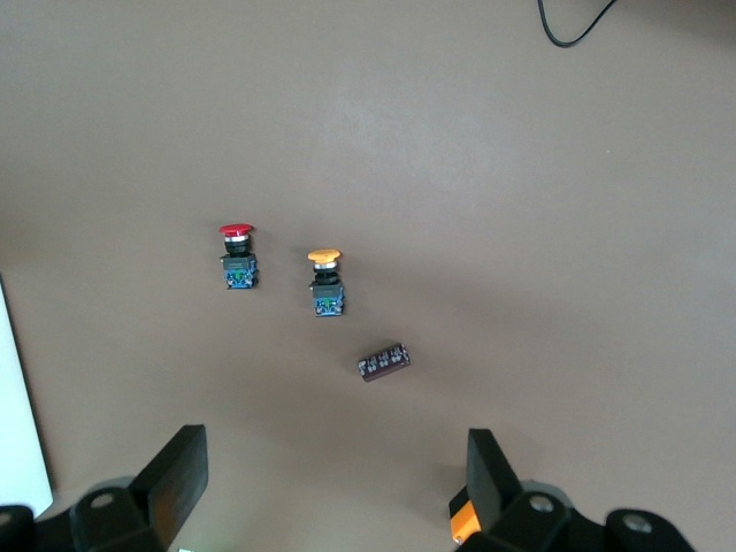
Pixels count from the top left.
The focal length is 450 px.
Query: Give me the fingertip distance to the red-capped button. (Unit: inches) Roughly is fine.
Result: ~17 in
